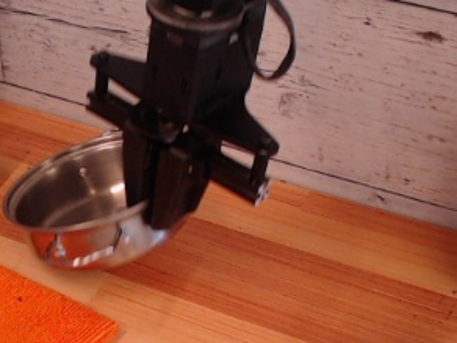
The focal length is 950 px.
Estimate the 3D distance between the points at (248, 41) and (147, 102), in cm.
5.0
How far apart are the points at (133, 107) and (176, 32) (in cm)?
6.9
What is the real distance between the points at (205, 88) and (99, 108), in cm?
6.7
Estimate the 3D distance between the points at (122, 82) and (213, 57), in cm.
4.9
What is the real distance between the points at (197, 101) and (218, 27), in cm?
3.6
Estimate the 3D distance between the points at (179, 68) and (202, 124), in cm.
2.6
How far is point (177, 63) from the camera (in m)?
0.397
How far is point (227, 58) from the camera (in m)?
0.406
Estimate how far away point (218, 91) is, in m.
0.414
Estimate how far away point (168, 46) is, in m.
0.396
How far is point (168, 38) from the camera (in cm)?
39.4
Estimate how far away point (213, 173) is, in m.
0.423
